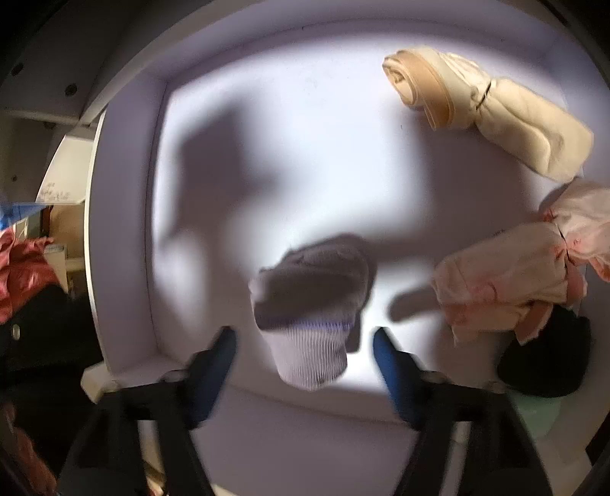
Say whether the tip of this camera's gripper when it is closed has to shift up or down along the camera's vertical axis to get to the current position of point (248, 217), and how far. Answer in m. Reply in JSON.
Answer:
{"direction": "up", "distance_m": 0.071}

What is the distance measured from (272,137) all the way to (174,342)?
0.705ft

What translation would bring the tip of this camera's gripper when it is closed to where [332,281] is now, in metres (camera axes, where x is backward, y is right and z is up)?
(0.001, 0.017, 0.028)

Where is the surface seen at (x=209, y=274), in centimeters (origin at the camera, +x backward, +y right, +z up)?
(-18.4, -7.4, -0.8)

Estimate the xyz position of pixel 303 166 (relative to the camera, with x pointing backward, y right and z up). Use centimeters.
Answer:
(-14.8, 0.2, 6.6)

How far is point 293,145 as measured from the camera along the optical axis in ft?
0.486

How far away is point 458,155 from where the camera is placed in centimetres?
11.1

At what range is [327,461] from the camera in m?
0.122

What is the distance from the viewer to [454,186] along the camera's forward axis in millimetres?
116

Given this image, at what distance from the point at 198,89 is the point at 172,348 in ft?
0.889

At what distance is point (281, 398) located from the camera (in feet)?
0.580

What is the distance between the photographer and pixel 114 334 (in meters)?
0.165

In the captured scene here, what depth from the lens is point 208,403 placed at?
0.242ft

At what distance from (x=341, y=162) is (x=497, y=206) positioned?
108 mm

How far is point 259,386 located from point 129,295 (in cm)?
15.1

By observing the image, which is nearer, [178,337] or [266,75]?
[266,75]

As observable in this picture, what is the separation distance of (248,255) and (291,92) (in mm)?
131

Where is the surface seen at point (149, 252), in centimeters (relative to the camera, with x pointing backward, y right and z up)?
(-20.4, -15.3, 1.3)

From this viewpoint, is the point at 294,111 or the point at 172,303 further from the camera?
the point at 172,303

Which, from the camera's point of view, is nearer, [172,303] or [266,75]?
[266,75]

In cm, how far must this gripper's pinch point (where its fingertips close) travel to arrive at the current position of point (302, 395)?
8.0

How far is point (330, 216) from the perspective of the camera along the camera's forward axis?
14.6 cm

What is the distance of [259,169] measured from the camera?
0.158 metres

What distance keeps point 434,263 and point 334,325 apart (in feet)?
0.233

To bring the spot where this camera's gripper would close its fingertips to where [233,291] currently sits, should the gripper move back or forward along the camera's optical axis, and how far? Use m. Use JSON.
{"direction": "forward", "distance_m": 0.049}
